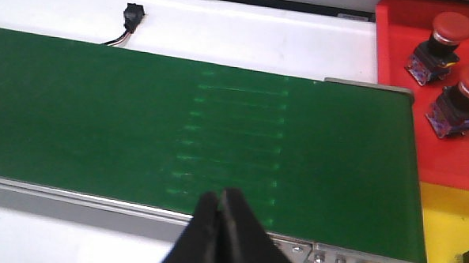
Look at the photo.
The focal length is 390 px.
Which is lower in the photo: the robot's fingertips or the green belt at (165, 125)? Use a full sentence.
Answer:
The robot's fingertips are lower in the photo.
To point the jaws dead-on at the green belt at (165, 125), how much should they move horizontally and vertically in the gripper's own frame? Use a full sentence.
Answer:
To center the green belt at (165, 125) on the tool axis, the gripper moves 1.8 inches left and 2.0 inches down.
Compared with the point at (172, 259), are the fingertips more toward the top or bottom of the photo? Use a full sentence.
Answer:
The fingertips are nearer the top of the photo than the point at (172, 259).
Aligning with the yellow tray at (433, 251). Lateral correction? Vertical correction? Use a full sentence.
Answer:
Centering the claw on the yellow tray at (433, 251) means moving it 7.1 inches right and 6.1 inches down.
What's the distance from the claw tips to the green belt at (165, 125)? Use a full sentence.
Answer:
Distance from the claw tips to the green belt at (165, 125) is estimated at 8.5 inches.
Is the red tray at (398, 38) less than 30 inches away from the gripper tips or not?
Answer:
yep
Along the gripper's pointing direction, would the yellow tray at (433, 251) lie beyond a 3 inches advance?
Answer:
yep
